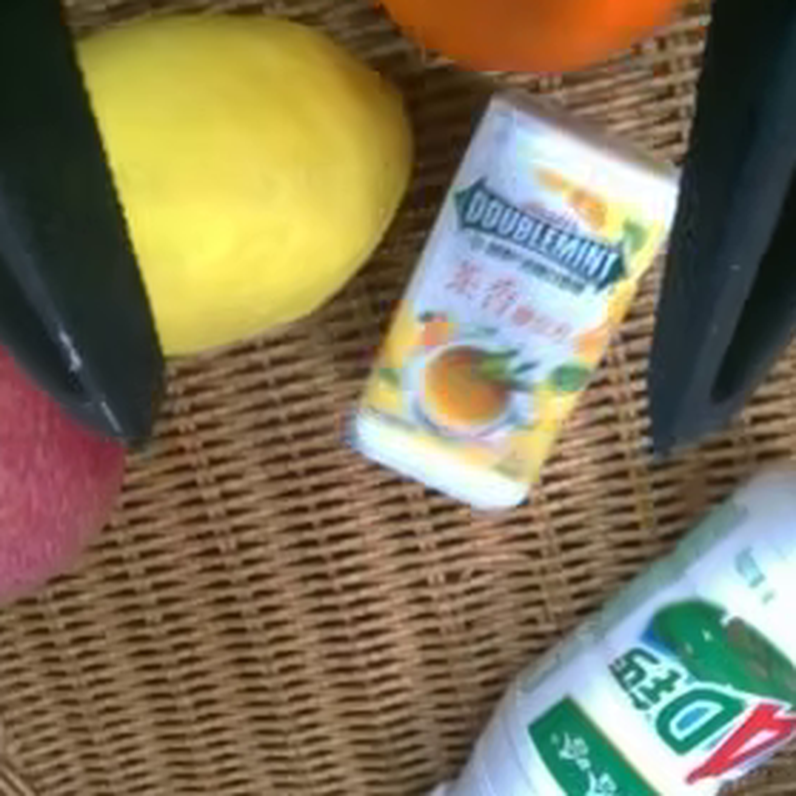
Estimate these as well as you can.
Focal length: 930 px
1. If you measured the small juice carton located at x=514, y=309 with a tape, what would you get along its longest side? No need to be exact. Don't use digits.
eight centimetres
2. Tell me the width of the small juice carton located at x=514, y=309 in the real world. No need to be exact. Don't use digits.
four centimetres
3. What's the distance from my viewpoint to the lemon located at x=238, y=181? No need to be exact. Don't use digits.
sixteen centimetres
